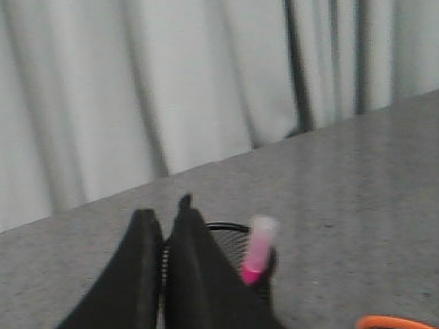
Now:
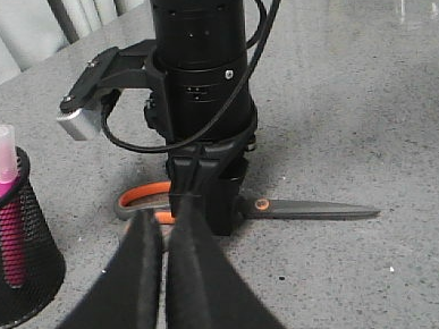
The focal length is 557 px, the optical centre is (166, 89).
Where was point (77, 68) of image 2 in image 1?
[308, 159]
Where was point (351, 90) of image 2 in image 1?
out of view
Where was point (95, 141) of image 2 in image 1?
[321, 243]
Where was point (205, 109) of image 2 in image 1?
moved
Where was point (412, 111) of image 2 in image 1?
out of view
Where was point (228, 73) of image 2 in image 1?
moved
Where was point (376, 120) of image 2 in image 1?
out of view
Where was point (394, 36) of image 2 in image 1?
out of view
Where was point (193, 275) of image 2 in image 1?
on the gripper
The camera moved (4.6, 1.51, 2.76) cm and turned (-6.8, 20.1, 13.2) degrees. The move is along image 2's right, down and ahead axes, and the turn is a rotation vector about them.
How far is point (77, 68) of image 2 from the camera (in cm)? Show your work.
Match in image 1: (308, 159)
Lens distortion: small
Without the rotation = (308, 159) rotated by (6.8, -20.1, -13.2) degrees = (115, 81)
Disparity in x = 115 − 77 = 38 px
Pixels from centre = 115 − 166 = -51 px
Depth = (focal length × move right − pixels from centre × move ahead) ÷ disparity = (557 × 4.6 − (-51) × 2.76) ÷ 38 = (2562.2 − (-140.76)) ÷ 38 = 2702.96 ÷ 38 = 71.1 cm
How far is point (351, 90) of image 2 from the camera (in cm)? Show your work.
Match in image 1: out of view, so can't triangulate
Estimated depth ≈ 54.0 cm
